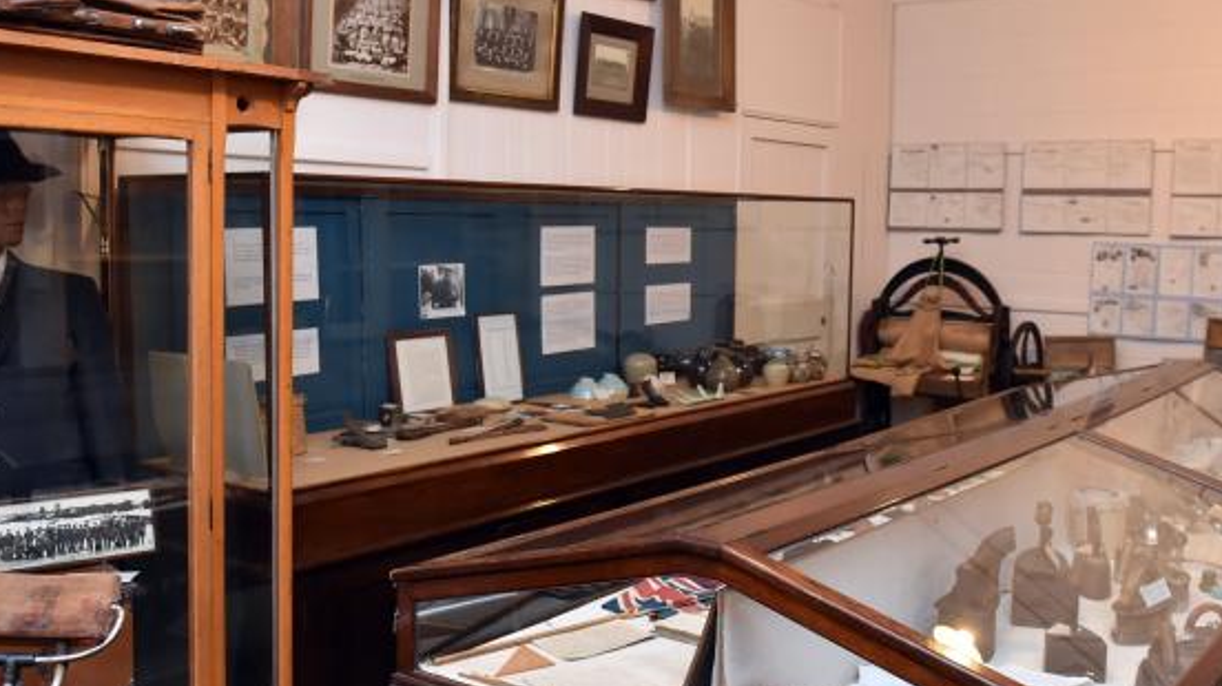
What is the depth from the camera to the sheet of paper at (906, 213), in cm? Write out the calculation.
Edge pixels: (887, 211), (929, 211)
Actual span across the view ≈ 25.5 cm
Apparent span = 929 - 887 = 42 px
Focal length ≈ 1320 px
Depth = focal length · actual span / apparent span = 1320 · 25.5 / 42 = 801.4 cm
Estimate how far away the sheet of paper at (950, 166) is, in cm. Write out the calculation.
Edge pixels: (947, 143), (947, 190)
Actual span across the view ≈ 28.2 cm
Apparent span = 190 - 143 = 47 px
Depth = focal length · actual span / apparent span = 1320 · 28.2 / 47 = 792.0 cm
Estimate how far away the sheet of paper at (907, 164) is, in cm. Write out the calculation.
Edge pixels: (909, 144), (909, 190)
Actual span across the view ≈ 27.8 cm
Apparent span = 190 - 144 = 46 px
Depth = focal length · actual span / apparent span = 1320 · 27.8 / 46 = 797.7 cm
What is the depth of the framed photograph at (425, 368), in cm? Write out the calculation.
Edge pixels: (419, 333), (419, 413)
Actual span across the view ≈ 26.4 cm
Apparent span = 413 - 333 = 80 px
Depth = focal length · actual span / apparent span = 1320 · 26.4 / 80 = 435.6 cm
